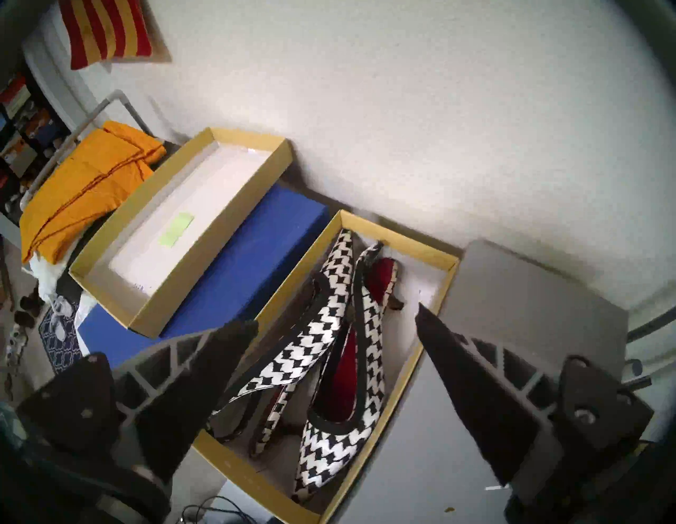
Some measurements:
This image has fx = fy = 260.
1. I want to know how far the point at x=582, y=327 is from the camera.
18.4 centimeters.
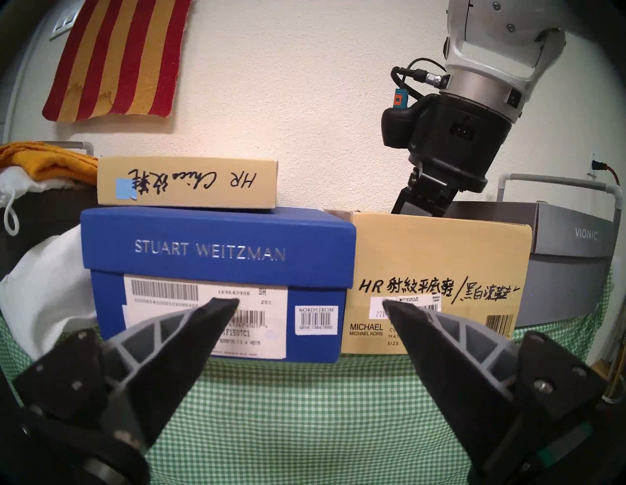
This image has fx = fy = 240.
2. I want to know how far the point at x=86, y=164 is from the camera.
20.5 centimeters.
